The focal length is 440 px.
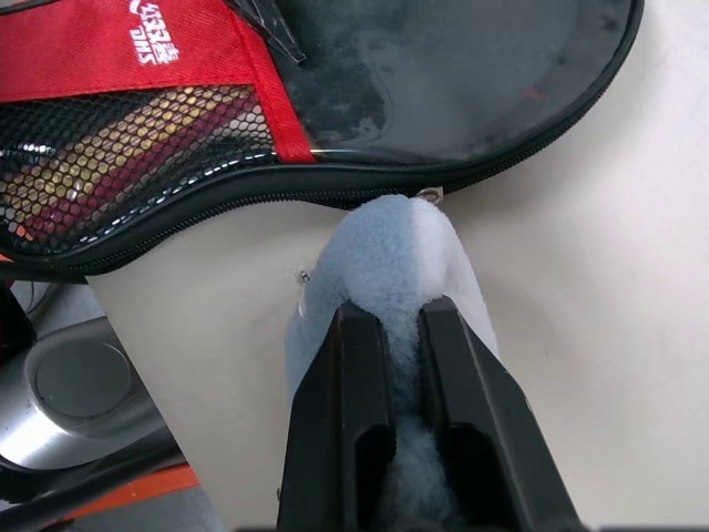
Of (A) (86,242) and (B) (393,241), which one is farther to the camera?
(A) (86,242)

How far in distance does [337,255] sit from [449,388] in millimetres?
42

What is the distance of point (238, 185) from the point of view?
5.58 inches

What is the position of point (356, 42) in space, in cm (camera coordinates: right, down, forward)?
(0.2, -7.6, 14.7)

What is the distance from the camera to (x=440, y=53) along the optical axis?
14.5 centimetres

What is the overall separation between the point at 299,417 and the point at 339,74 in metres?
0.117

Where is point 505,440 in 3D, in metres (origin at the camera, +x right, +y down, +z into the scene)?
(0.022, 0.024, 0.060)

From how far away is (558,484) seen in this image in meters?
0.057

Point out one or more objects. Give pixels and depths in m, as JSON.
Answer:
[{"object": "grey fluffy charm", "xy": [388, 261], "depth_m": 0.086}]

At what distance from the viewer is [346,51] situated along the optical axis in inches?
5.76

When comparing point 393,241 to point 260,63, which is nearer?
point 393,241

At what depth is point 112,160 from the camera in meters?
0.149

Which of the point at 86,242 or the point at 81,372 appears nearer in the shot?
the point at 86,242

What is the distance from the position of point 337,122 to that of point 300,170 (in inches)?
0.78

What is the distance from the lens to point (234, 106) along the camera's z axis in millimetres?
144

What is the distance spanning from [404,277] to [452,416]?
2.8 cm

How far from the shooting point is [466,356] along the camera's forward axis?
71 mm

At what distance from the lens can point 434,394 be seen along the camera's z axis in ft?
0.219
